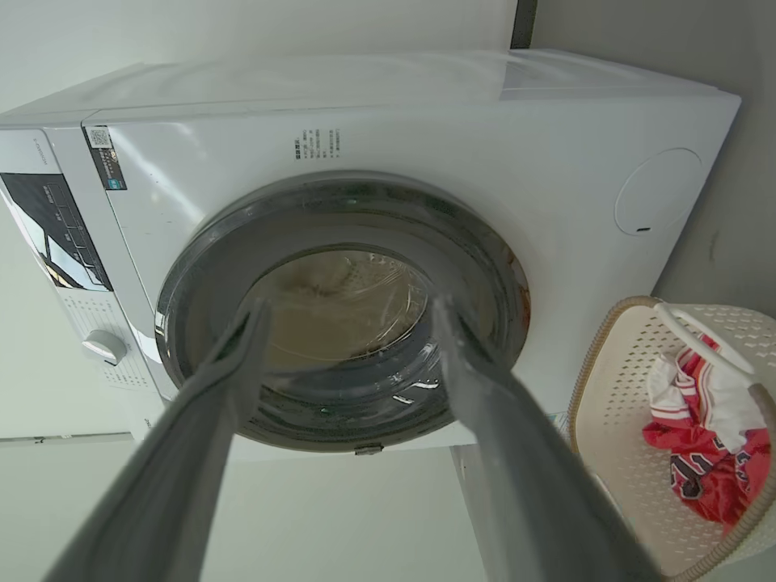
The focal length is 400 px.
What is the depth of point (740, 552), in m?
0.36
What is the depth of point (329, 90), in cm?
47.0
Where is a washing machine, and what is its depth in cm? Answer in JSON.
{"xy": [341, 187], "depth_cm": 40.0}
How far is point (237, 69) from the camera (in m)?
0.67
